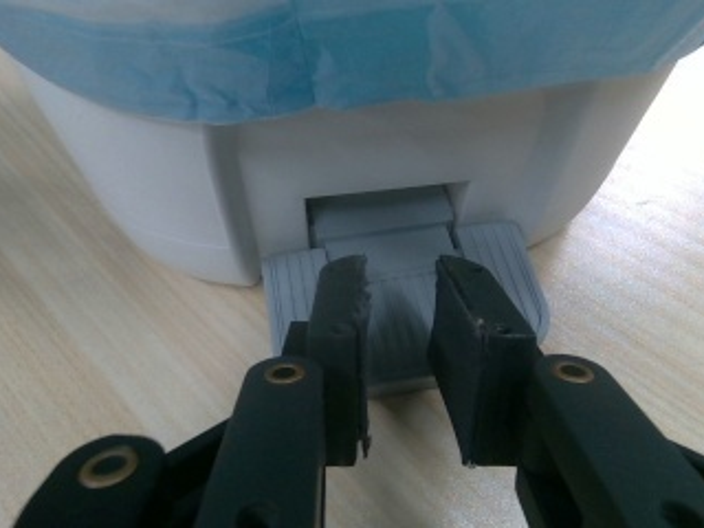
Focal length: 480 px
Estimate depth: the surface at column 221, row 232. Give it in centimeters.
11.1 centimeters from the camera.
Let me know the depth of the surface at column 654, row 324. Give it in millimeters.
The surface at column 654, row 324 sits about 132 millimeters away.
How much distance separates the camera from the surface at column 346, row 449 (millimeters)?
74 millimeters or so.
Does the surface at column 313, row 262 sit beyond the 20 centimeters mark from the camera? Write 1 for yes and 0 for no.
0
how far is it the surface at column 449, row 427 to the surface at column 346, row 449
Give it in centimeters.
I get 4.7 centimeters.
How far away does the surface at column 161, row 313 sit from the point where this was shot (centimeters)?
Maybe 13.2 centimeters.
